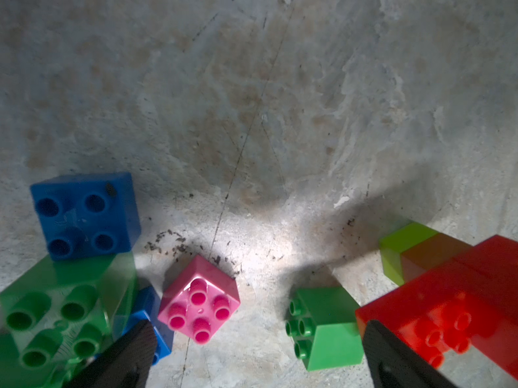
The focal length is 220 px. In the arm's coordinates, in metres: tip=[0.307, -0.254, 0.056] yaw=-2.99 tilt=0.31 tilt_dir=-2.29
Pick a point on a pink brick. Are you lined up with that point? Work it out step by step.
Pink brick: at (199, 302)
Going straight down, the gripper lands at: (240, 262)
Error right in the image ≈ -0.026 m
Error up in the image ≈ -0.007 m
Image right, in the arm's axes = (cos(yaw), sin(yaw)) = (cos(-2.99), sin(-2.99)) = (-0.989, -0.151)
Image up, in the arm's axes = (-sin(yaw), cos(yaw)) = (0.151, -0.989)
Move = error right · image right + error up · image up = -0.026 · (-0.989, -0.151) + (-0.007) · (0.151, -0.989) = (0.025, 0.011) m
Goal = tip + move = (0.307, -0.254) + (0.025, 0.011) = (0.332, -0.243) m
Distance to move = √(0.025² + 0.011²) = 0.027 m
Lined up (within 0.02 m)? 0.027 ≥ 0.02, so no
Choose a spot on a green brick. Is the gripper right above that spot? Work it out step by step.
Green brick: at (324, 328)
Going straight down, the gripper lands at: (240, 262)
Error right in the image ≈ 0.044 m
Error up in the image ≈ -0.029 m
Image right, in the arm's axes = (cos(yaw), sin(yaw)) = (cos(-2.99), sin(-2.99)) = (-0.989, -0.151)
Image up, in the arm's axes = (-sin(yaw), cos(yaw)) = (0.151, -0.989)
Move = error right · image right + error up · image up = 0.044 · (-0.989, -0.151) + (-0.029) · (0.151, -0.989) = (-0.048, 0.022) m
Goal = tip + move = (0.307, -0.254) + (-0.048, 0.022) = (0.259, -0.232) m
Distance to move = √((-0.048)² + 0.022²) = 0.053 m
Lined up (within 0.02 m)? 0.053 ≥ 0.02, so no
